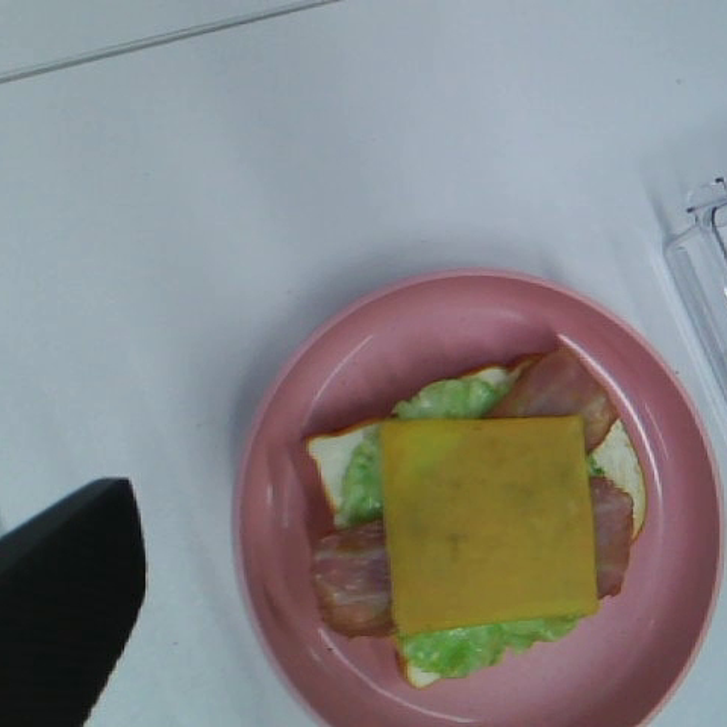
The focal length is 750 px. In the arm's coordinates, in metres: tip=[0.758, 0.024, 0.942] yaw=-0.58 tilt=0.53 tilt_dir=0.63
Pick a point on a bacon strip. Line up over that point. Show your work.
Bacon strip: at (555, 386)
Where the gripper would land: (338, 465)
Error right in the image ≈ 0.089 m
Error up in the image ≈ 0.033 m
Image right, in the arm's axes = (cos(yaw), sin(yaw)) = (cos(-0.58), sin(-0.58)) = (0.836, -0.548)
Image up, in the arm's axes = (-sin(yaw), cos(yaw)) = (0.548, 0.836)
Move = error right × image right + error up × image up = 0.089 × (0.836, -0.548) + 0.033 × (0.548, 0.836) = (0.092, -0.021) m
New position = tip + move = (0.758, 0.024) + (0.092, -0.021) = (0.850, 0.003) m
Distance to move = √(0.092² + (-0.021)²) = 0.094 m
Lined up to begin with (within 0.02 m)? 0.094 ≥ 0.02, so no
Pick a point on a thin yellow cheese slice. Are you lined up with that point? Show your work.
Thin yellow cheese slice: at (486, 496)
Where the gripper would land: (338, 465)
Error right in the image ≈ 0.057 m
Error up in the image ≈ -0.010 m
Image right, in the arm's axes = (cos(yaw), sin(yaw)) = (cos(-0.58), sin(-0.58)) = (0.836, -0.548)
Image up, in the arm's axes = (-sin(yaw), cos(yaw)) = (0.548, 0.836)
Move = error right × image right + error up × image up = 0.057 × (0.836, -0.548) + (-0.010) × (0.548, 0.836) = (0.042, -0.040) m
New position = tip + move = (0.758, 0.024) + (0.042, -0.040) = (0.800, -0.016) m
Distance to move = √(0.042² + (-0.040)²) = 0.058 m
Lined up (within 0.02 m)? 0.058 ≥ 0.02, so no
